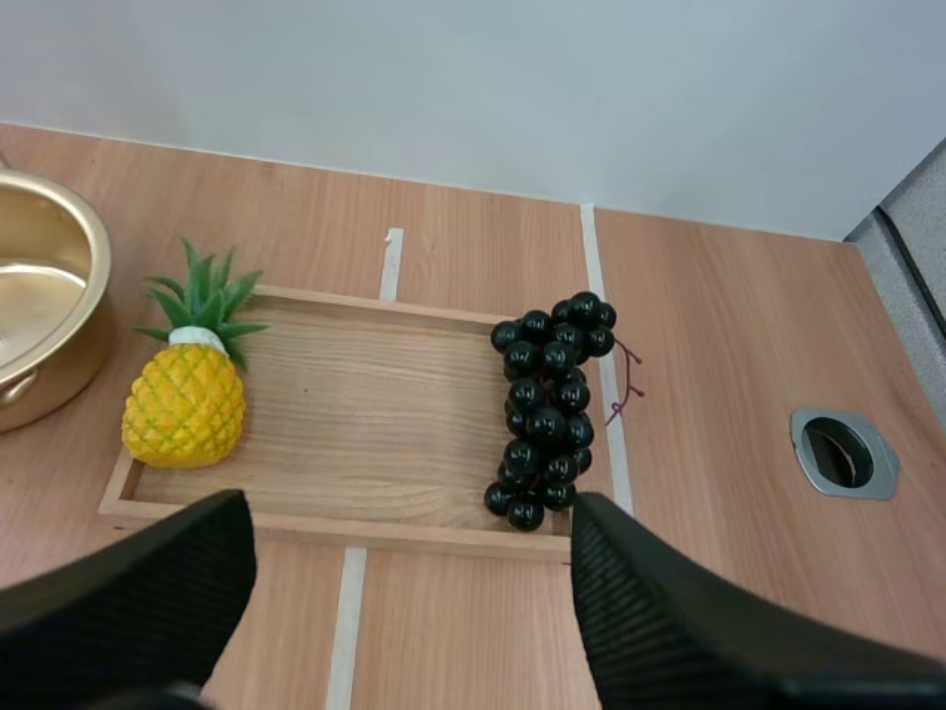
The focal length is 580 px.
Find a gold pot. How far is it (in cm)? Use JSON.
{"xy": [53, 240], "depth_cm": 36.1}
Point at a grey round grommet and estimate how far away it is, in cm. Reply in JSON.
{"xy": [849, 462], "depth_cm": 41.8}
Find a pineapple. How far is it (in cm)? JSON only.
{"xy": [185, 406], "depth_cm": 28.8}
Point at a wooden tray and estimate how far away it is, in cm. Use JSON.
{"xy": [376, 435], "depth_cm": 35.8}
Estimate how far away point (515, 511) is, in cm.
31.8
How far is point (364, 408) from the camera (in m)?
0.365
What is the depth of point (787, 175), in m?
0.487
